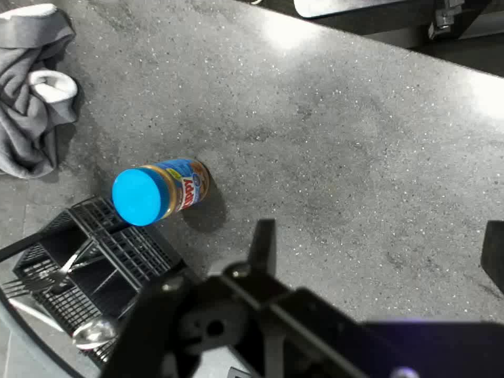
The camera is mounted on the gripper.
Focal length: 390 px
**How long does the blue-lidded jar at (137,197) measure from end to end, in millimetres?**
146 millimetres

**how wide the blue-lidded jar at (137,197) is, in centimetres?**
7.3 centimetres

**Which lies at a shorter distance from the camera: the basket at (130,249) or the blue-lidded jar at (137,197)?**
the blue-lidded jar

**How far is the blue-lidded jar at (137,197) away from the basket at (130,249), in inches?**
4.7 inches

